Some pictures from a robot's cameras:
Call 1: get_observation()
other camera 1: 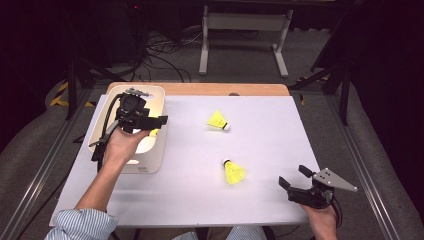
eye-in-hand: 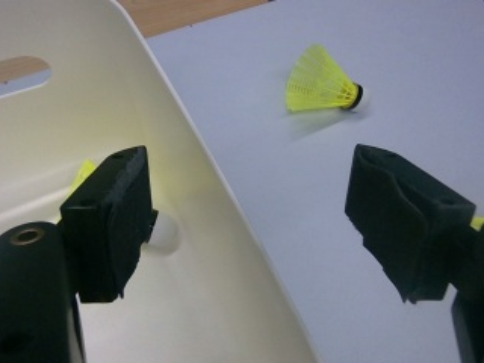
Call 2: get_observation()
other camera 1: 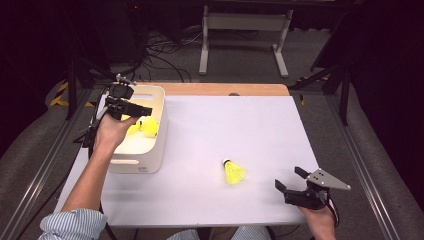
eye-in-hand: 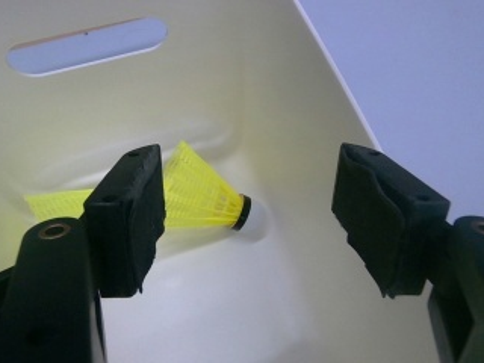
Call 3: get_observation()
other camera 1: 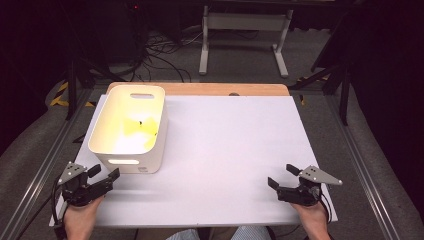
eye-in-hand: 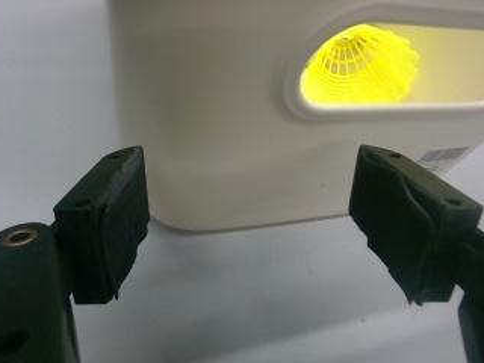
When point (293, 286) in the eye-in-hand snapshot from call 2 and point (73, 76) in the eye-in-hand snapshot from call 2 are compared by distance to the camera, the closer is point (73, 76) in the eye-in-hand snapshot from call 2.
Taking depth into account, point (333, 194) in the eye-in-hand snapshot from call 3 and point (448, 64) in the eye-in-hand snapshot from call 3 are 0.098 metres apart.
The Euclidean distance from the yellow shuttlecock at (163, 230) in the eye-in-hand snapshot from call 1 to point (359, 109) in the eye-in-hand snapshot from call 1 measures 0.231 metres.
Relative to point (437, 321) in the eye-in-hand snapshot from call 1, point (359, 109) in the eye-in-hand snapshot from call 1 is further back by 0.075 metres.
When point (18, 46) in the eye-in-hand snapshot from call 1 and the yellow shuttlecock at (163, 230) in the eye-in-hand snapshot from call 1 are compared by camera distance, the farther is the yellow shuttlecock at (163, 230) in the eye-in-hand snapshot from call 1.
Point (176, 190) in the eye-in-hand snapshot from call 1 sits 0.247 metres from the camera.
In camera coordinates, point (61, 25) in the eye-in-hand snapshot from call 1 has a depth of 0.178 metres.
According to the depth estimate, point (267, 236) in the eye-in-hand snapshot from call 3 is 0.166 metres from the camera.
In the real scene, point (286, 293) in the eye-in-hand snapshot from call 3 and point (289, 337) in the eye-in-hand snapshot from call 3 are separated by 0.019 metres, point to point.
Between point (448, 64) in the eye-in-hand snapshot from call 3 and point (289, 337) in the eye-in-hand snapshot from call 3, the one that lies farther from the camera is point (448, 64) in the eye-in-hand snapshot from call 3.
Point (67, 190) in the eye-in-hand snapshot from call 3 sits 0.156 metres from the camera.
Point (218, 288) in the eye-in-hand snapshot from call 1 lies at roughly 0.240 metres from the camera.
